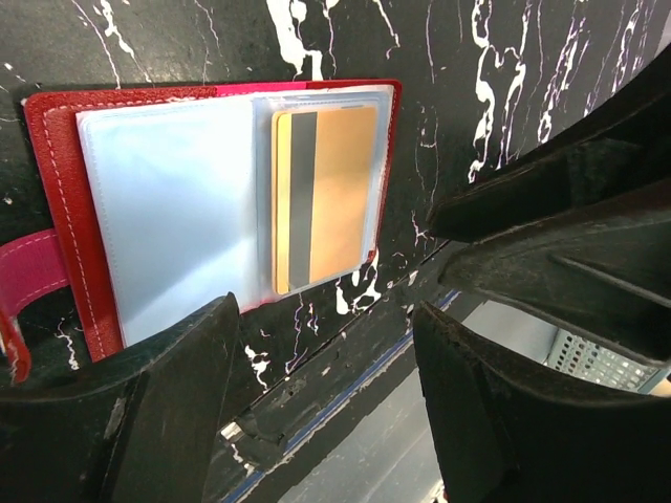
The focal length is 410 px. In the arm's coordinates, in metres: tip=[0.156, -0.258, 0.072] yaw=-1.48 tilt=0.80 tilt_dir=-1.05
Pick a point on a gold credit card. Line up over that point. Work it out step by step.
Gold credit card: pixel (322, 147)
Going straight down, the gripper lands at: (244, 251)
Gap right in the picture ≈ 0.044 m
Gap up in the picture ≈ 0.037 m
Picture right, in the arm's axes = (cos(yaw), sin(yaw)) = (cos(-1.48), sin(-1.48)) = (0.091, -0.996)
Picture up, in the arm's axes = (-sin(yaw), cos(yaw)) = (0.996, 0.091)
Move = gap right × picture right + gap up × picture up = 0.044 × (0.091, -0.996) + 0.037 × (0.996, 0.091) = (0.041, -0.040) m
Goal = tip + move = (0.156, -0.258) + (0.041, -0.040) = (0.197, -0.298) m
Length of the move = √(0.041² + (-0.040)²) = 0.057 m
Lined up to begin with (within 0.02 m)? 0.057 ≥ 0.02, so no
